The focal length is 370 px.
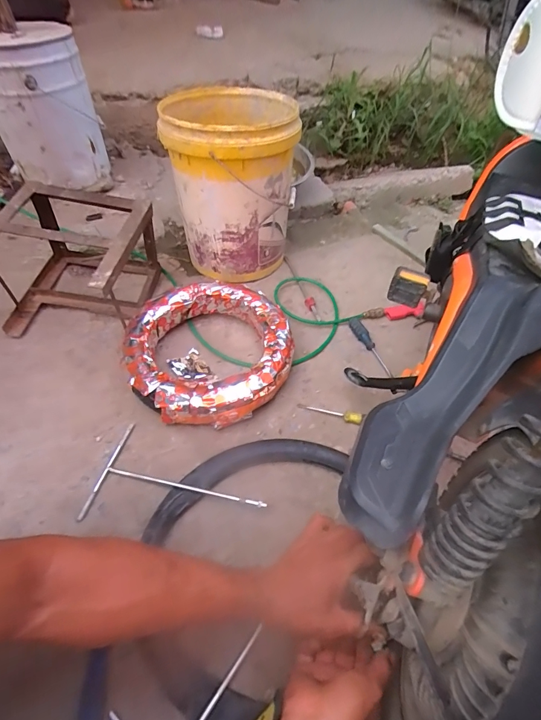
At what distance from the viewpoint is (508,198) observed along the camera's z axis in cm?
61.2

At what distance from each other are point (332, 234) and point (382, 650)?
107.6 cm

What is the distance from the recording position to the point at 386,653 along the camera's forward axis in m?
0.403

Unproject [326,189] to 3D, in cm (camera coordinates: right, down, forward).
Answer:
(20.7, -63.2, 137.6)

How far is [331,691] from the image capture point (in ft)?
1.154

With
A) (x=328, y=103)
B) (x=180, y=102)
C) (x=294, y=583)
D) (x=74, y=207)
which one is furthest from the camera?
(x=328, y=103)

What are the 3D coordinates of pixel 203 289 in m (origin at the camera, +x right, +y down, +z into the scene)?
(-0.157, -0.166, 0.876)

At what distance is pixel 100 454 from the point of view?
687 millimetres

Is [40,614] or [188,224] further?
[188,224]

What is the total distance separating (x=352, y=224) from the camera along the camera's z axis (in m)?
1.245

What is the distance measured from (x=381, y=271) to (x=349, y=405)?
475mm

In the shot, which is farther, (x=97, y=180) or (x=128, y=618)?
(x=97, y=180)

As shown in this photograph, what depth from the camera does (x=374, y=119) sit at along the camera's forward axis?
162.5 cm

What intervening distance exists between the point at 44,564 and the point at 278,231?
33.51 inches

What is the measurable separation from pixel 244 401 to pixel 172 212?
0.792 meters

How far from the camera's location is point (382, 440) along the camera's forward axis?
0.406 metres

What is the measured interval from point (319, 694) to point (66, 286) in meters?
1.022

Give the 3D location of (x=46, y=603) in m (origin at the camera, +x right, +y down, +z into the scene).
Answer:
(-0.188, 0.205, 0.312)

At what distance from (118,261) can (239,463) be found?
0.458 m

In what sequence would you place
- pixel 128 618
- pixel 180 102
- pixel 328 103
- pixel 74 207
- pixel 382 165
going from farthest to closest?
pixel 382 165
pixel 328 103
pixel 74 207
pixel 180 102
pixel 128 618

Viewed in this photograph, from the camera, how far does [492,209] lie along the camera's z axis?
0.608 m

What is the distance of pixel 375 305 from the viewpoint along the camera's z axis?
0.964m

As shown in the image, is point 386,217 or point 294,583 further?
point 386,217
